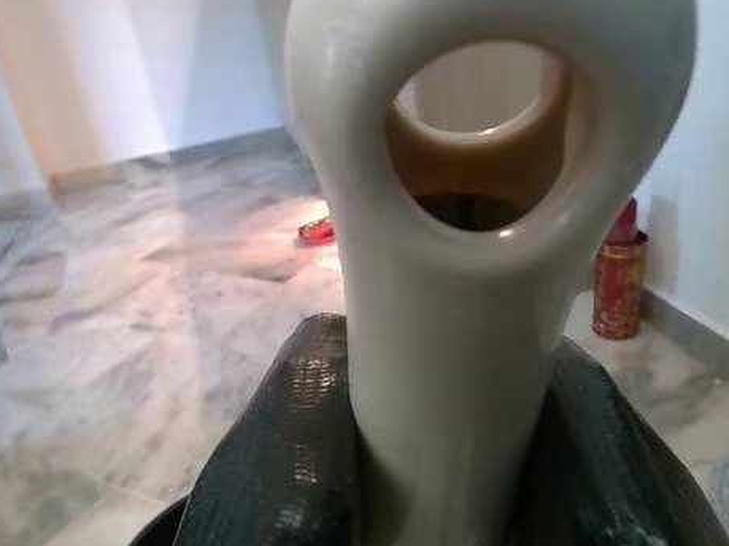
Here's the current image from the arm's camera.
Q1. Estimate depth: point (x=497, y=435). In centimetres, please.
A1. It's about 6.4 cm away.

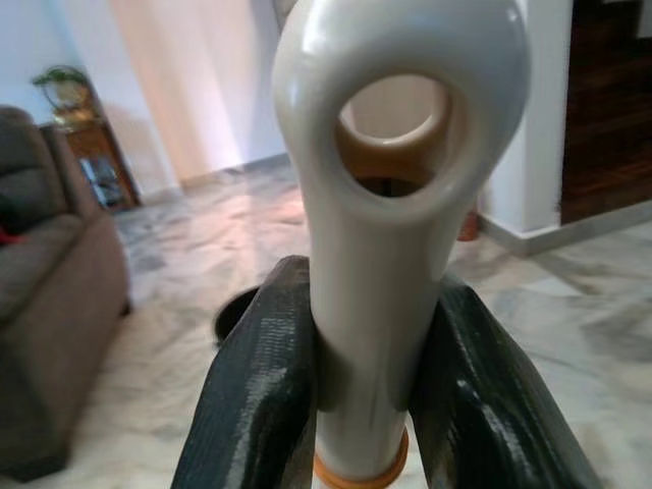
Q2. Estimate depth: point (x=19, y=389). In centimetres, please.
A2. It's about 93.8 cm away.

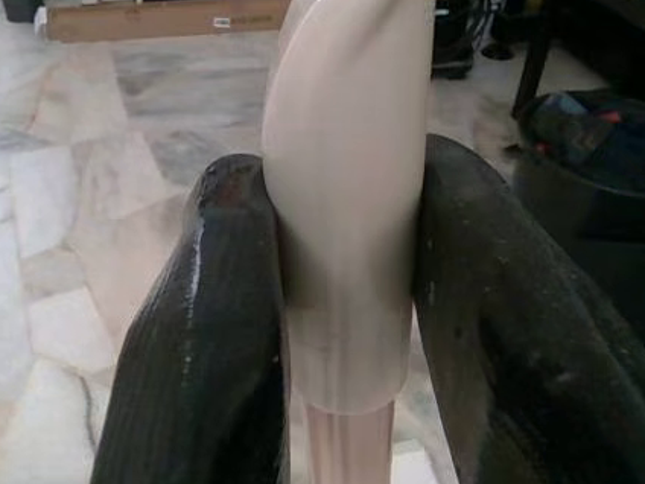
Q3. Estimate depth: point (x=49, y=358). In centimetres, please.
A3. It's about 92.9 cm away.

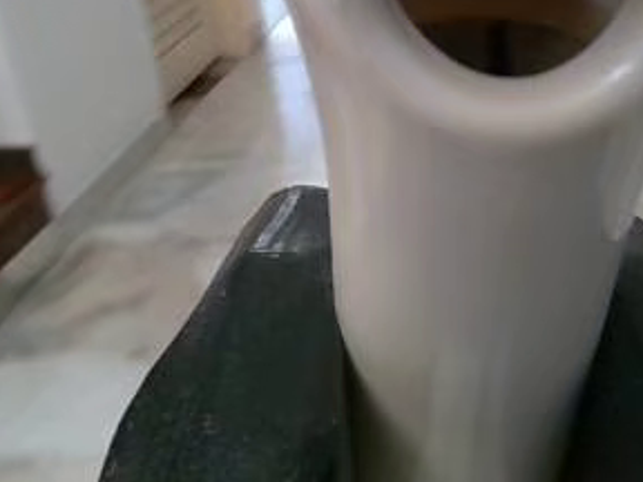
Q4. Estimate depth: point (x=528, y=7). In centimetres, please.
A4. It's about 6.4 cm away.

